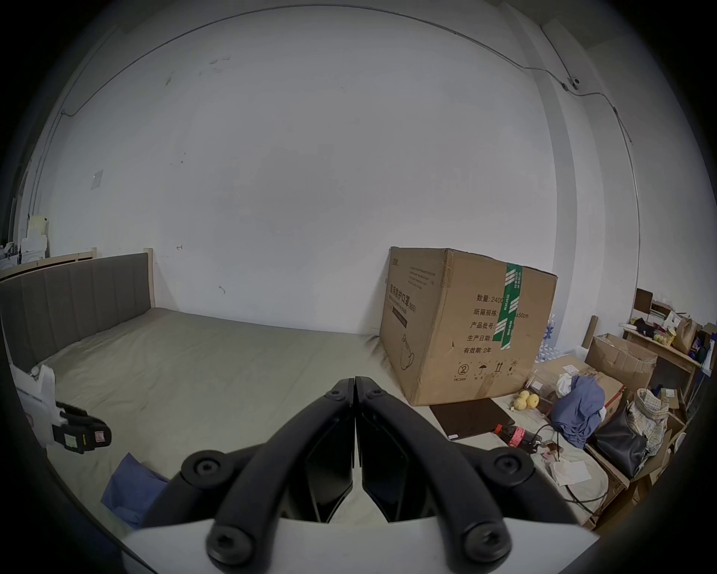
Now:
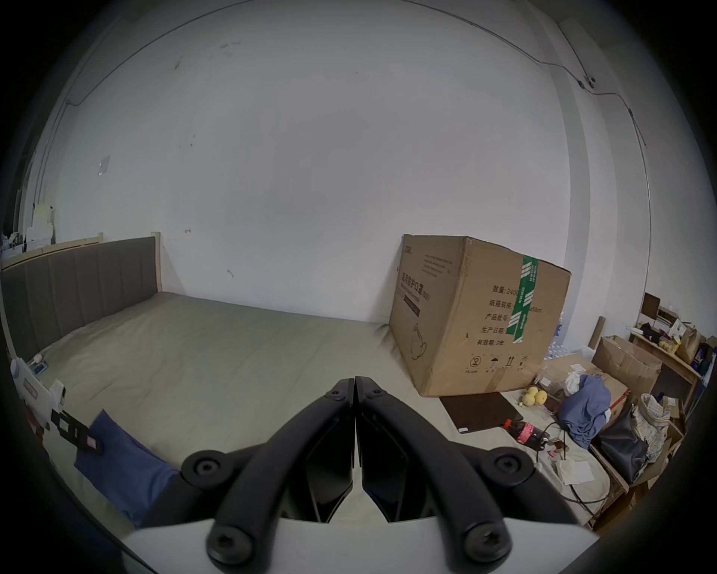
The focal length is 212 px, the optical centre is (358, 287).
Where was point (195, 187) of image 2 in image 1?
[186, 203]
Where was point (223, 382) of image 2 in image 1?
[217, 396]
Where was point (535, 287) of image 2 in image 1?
[520, 294]
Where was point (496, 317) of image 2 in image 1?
[482, 325]
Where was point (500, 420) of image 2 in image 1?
[491, 426]
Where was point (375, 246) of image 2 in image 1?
[364, 259]
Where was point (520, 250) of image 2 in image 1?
[503, 259]
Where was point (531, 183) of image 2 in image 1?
[516, 189]
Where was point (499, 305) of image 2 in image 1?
[484, 313]
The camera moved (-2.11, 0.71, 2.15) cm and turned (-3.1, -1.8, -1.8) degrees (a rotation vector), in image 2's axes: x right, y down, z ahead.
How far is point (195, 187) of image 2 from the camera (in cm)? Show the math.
Same point in image 1: (186, 203)
Lens distortion: too large to triangulate
Depth ~ 91.5 cm
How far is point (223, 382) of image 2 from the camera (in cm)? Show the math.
Same point in image 1: (217, 396)
Lens distortion: too large to triangulate
Depth ~ 49.7 cm
